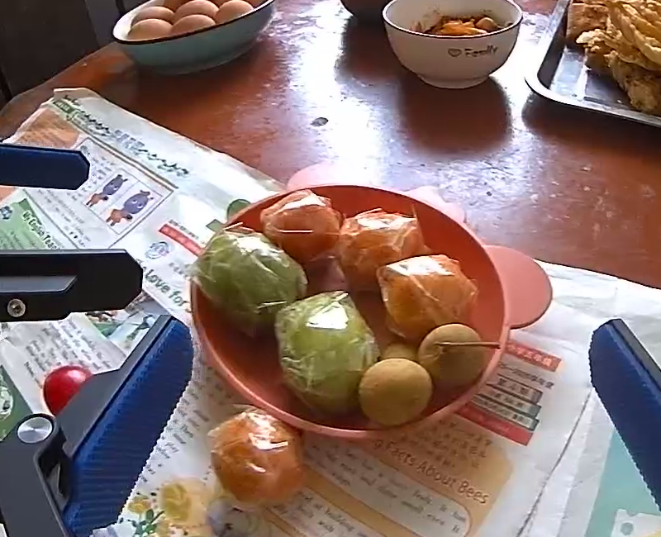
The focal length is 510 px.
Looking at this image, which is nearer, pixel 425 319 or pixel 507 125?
pixel 425 319

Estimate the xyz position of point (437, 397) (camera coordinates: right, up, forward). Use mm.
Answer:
(40, -51, 191)

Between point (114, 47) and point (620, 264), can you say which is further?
point (114, 47)

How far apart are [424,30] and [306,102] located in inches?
5.14

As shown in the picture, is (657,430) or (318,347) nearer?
(657,430)

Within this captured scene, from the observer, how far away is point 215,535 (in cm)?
18.8

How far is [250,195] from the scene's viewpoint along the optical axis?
12.56 inches

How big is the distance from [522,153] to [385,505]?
24.4cm

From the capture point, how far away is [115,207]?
337 millimetres

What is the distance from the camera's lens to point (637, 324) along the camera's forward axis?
0.706ft

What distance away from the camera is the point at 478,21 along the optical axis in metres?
0.389

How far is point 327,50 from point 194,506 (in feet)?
1.366

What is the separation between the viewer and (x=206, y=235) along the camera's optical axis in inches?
11.86

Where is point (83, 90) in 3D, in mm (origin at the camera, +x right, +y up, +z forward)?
(-255, 168, 448)

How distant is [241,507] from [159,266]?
0.518 ft

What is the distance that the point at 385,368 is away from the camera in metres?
0.187

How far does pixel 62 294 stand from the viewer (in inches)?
4.67

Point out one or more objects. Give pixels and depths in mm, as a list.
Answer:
- orange plate (230, 368): 217 mm
- red tomato (64, 382): 219 mm
